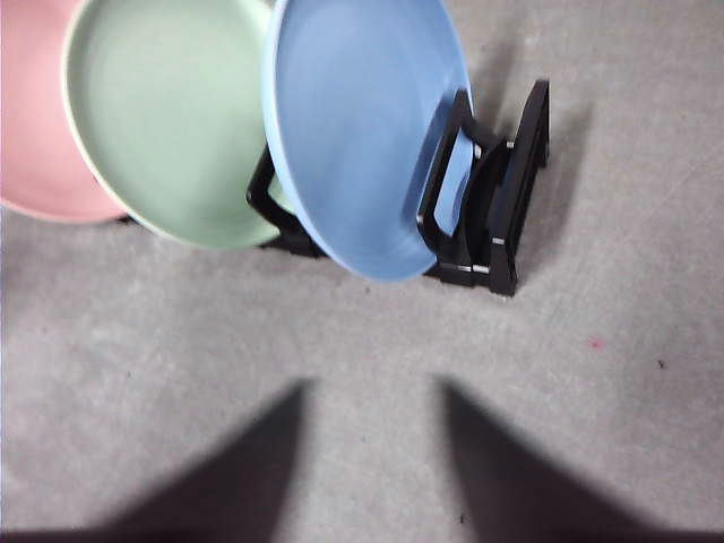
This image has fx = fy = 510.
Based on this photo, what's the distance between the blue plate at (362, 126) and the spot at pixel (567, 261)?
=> Close to 16.3 cm.
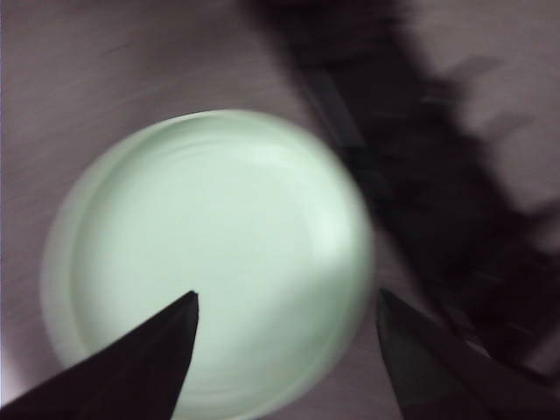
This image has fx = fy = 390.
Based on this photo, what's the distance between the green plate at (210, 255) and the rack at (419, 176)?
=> Close to 17.9 cm.
